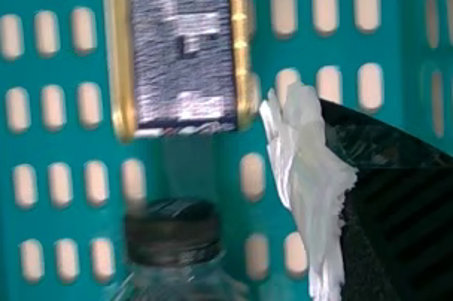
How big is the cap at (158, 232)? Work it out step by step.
Real size ≈ 3.7 cm
Endpoints: (125, 232), (219, 232)
Size in the image = 219 - 125 = 94 px
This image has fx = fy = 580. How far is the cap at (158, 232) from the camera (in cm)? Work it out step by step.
Distance from the camera = focal length × real size / size in the image = 580 × 3.7 / 94 = 22.8 cm
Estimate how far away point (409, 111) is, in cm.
25.1
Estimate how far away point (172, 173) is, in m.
0.272
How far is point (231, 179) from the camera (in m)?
0.269
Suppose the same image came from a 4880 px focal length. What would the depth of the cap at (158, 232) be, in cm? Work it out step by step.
Distance from the camera = focal length × real size / size in the image = 4880 × 3.7 / 94 = 192.1 cm
